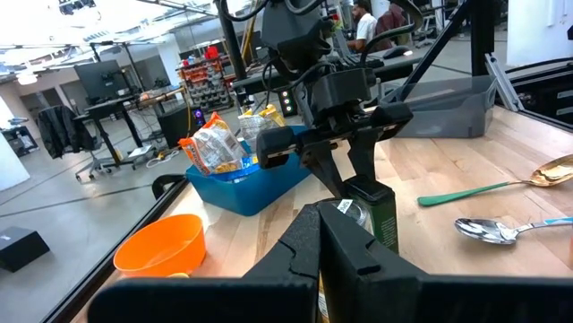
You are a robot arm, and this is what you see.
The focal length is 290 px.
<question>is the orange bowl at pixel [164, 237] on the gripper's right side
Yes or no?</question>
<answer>No.</answer>
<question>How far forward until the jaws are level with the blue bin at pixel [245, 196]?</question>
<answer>~32.3 cm.</answer>
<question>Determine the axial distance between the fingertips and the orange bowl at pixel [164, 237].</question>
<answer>~27.6 cm.</answer>
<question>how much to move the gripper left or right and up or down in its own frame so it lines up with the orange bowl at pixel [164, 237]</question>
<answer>Left by 20.0 cm, down by 19.8 cm.</answer>
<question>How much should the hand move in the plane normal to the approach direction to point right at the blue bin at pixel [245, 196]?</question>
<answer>Left by 8.1 cm, down by 15.2 cm.</answer>
